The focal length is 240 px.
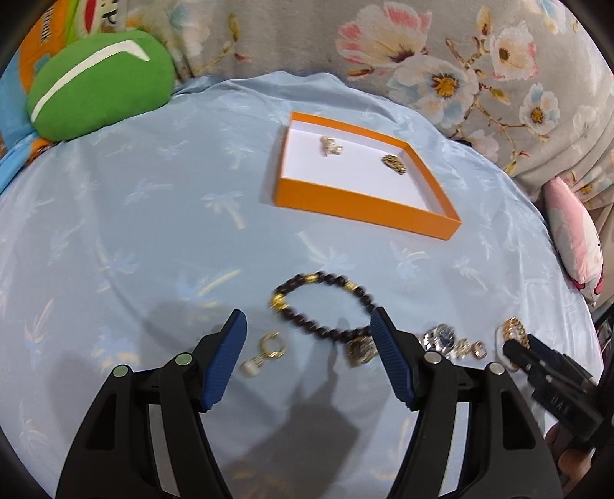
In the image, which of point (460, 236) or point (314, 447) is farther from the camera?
point (460, 236)

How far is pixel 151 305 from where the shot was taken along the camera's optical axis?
0.126 metres

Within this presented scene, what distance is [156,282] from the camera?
5.39 inches

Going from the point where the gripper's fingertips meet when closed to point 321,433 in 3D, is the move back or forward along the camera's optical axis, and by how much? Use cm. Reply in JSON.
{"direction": "back", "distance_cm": 2.9}

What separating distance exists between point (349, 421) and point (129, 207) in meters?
0.242

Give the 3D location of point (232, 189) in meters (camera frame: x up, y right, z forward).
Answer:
(0.058, -0.073, 0.217)

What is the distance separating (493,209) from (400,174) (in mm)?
220

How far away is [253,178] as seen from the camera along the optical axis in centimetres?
23.7

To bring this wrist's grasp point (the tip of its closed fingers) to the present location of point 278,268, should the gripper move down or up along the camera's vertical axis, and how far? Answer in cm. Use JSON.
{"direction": "up", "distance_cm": 2.1}

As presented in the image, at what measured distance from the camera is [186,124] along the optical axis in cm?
28.3

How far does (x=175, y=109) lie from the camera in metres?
0.303

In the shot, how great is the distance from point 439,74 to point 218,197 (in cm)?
52.7

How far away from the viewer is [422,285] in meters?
0.193

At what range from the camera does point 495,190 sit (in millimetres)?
381

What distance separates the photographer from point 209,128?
0.283 meters

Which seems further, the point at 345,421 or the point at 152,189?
the point at 152,189

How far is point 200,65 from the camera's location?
0.378 metres

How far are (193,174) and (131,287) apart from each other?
0.140 m

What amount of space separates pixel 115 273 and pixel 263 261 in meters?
0.116

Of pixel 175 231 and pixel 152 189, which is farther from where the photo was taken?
pixel 152 189

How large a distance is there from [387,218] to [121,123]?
1.446 feet

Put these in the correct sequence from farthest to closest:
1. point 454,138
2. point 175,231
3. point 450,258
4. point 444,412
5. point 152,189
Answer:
point 454,138 → point 450,258 → point 152,189 → point 175,231 → point 444,412

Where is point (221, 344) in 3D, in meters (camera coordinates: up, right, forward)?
(-0.038, -0.034, 0.084)

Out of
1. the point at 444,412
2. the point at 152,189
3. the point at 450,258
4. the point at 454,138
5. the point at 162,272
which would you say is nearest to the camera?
the point at 444,412

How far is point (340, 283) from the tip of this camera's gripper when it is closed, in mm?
48

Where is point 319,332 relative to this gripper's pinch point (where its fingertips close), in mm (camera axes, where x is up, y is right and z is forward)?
(-17, 8, 10)

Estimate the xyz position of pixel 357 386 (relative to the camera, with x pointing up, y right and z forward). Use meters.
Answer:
(-0.084, 0.031, 0.125)
